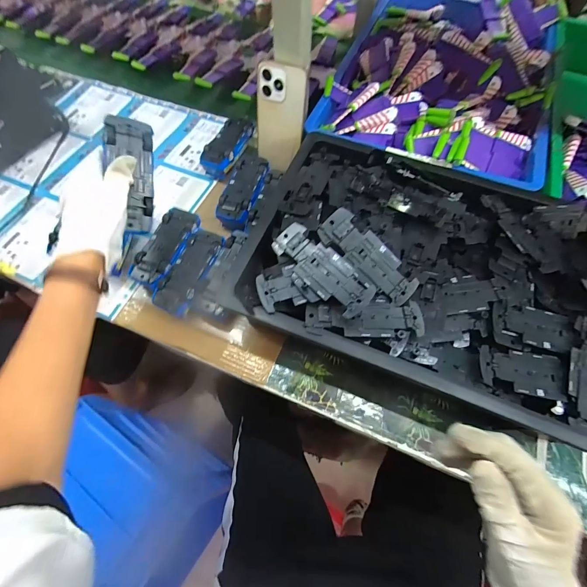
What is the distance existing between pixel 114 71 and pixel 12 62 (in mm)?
281

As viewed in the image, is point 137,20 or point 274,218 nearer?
point 274,218

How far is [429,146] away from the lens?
0.49 meters

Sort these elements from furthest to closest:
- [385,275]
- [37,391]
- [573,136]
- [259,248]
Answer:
1. [573,136]
2. [259,248]
3. [385,275]
4. [37,391]

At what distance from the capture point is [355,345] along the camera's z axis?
1.092 ft

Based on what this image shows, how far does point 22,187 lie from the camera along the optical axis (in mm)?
573

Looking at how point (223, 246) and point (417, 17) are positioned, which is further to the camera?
point (417, 17)

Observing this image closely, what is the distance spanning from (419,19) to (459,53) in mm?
198

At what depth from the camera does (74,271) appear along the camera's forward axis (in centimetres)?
28.8

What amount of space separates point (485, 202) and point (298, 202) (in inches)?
9.94

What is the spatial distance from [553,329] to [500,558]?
25.2 centimetres

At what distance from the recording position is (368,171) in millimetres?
435

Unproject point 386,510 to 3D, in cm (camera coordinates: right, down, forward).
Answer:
(18.8, 43.8, 62.7)

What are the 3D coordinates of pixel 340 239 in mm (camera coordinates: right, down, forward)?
(52, -59, 344)

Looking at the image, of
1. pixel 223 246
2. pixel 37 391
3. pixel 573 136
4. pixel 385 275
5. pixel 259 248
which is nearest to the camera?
pixel 37 391

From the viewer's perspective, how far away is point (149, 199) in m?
0.38

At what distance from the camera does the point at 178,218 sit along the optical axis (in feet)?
1.54

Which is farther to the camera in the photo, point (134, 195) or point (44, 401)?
point (134, 195)

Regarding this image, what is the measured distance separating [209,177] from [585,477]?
0.68m

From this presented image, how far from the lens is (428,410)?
0.39 m

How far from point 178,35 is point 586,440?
3.497ft

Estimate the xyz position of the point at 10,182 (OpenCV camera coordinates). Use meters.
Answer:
(-0.517, -0.203, 0.568)

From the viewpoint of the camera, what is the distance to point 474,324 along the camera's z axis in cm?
36.5
